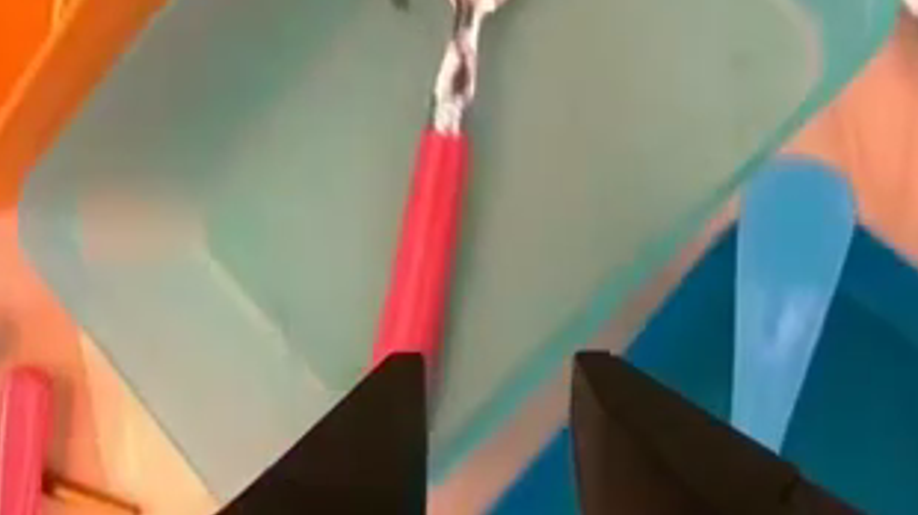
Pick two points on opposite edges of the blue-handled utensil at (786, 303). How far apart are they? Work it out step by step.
Actual span ≈ 1.7 cm
Edges: (737, 291), (829, 314)
Span in the image = √((829 - 737)² + (314 - 291)²) = 95 px
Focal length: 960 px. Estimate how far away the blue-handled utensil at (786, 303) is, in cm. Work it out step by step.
Depth = focal length × actual span / span in the image = 960 × 1.7 / 95 = 17.2 cm
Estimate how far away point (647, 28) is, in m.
0.255
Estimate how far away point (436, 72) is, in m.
0.273
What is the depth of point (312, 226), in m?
0.287
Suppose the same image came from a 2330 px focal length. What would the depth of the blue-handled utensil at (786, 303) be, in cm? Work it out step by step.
Depth = focal length × actual span / span in the image = 2330 × 1.7 / 95 = 41.7 cm
